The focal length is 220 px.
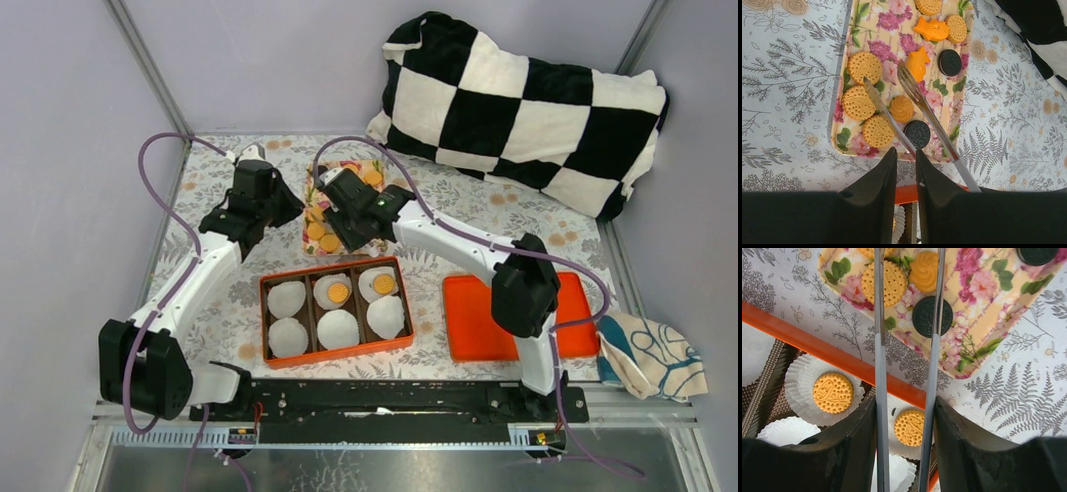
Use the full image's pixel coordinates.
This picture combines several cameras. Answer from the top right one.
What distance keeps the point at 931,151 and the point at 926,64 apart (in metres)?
0.146

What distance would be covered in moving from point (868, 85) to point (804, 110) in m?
0.089

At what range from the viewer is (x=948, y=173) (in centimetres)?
39.5

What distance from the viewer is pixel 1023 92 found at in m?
0.490

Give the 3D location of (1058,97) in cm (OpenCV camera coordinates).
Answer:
(40.6, -6.4, 55.7)

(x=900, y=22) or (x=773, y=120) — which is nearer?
(x=773, y=120)

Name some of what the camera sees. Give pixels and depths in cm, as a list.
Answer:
- floral tray (892,20): 33.5 cm
- cookies (865,66): 30.8 cm

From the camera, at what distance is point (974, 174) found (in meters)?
0.425

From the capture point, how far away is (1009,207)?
0.104ft

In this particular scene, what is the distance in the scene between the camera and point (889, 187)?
0.089 m

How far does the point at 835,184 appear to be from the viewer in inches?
11.99

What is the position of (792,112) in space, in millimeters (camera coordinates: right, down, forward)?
(-142, -12, 279)

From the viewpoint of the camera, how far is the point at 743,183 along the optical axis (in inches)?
10.14

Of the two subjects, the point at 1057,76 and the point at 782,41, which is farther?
the point at 1057,76

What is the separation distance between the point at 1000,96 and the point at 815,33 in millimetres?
364

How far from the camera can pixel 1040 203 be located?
0.105ft

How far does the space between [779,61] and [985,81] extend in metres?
0.357

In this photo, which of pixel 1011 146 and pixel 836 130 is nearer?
pixel 836 130
